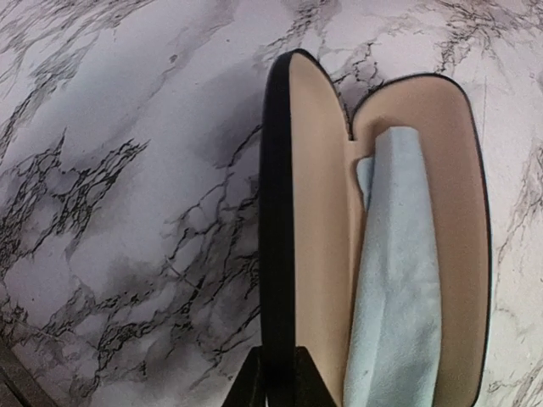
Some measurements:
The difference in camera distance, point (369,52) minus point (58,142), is 2.5 centimeters.
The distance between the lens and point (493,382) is 12.9 centimeters.
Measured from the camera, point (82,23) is 14.5 centimeters away.
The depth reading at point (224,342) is 12.4 centimeters.
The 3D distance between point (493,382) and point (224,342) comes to 17.7 centimeters.
